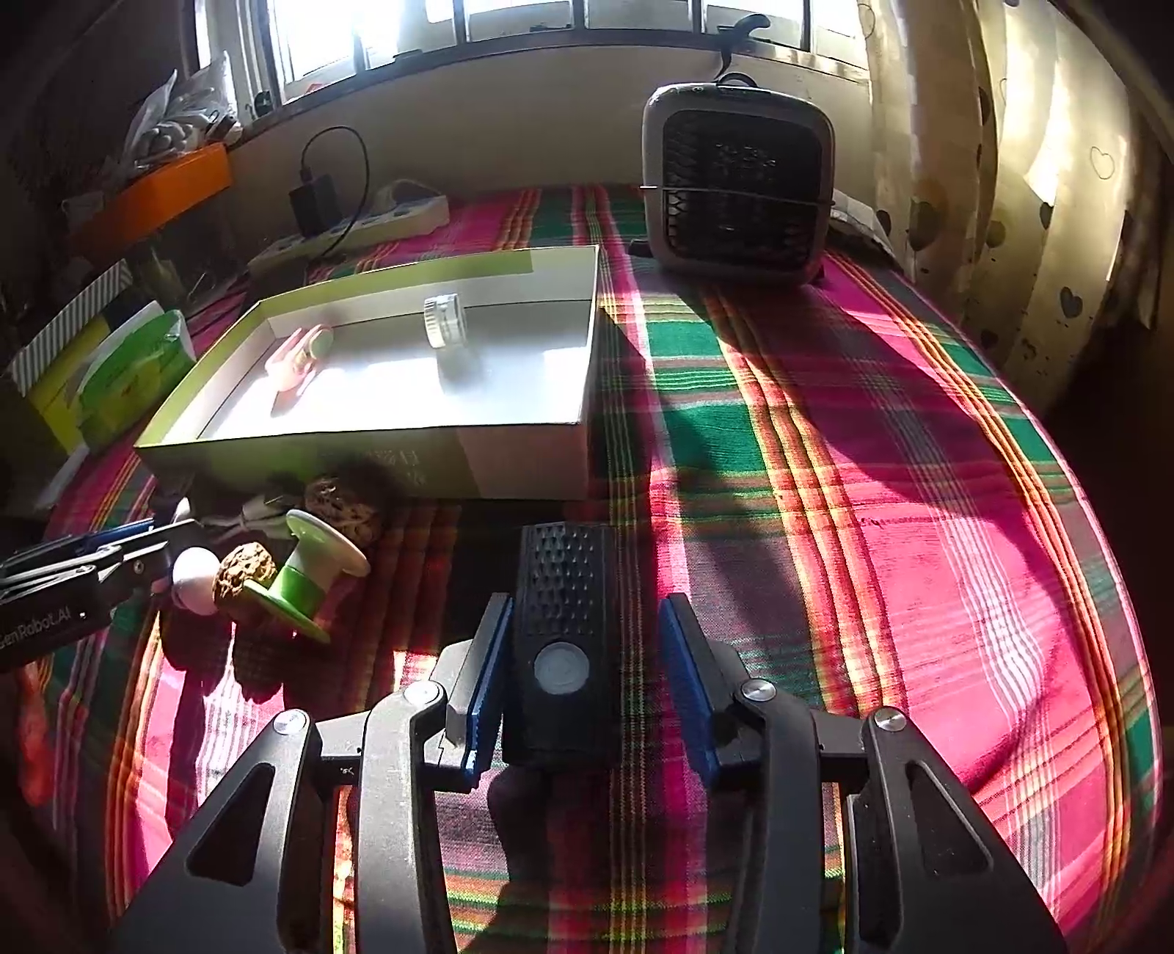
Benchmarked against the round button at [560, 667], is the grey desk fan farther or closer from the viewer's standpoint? farther
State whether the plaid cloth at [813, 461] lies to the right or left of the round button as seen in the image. right
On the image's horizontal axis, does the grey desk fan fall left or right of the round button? right
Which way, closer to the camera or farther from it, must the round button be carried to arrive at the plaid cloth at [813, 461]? farther
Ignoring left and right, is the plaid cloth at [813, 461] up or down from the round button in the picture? up
